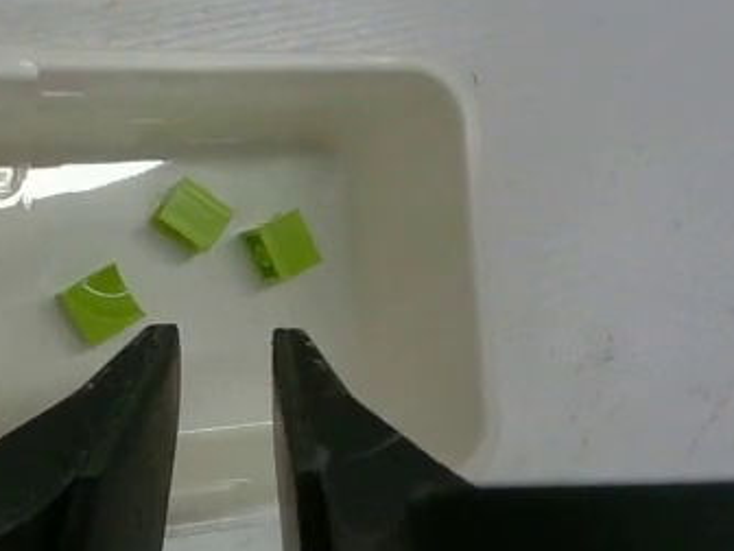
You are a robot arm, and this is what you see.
(1) Starting at the square lime brick at x=280, y=245 in the picture, which horizontal direction leads away from the lime green lego at x=101, y=307, left or right?
Solution: right
(2) From the camera's perspective, is 'to the left of the lime green lego at x=101, y=307' a wrong description of where the square lime brick at x=280, y=245 is?
Solution: yes
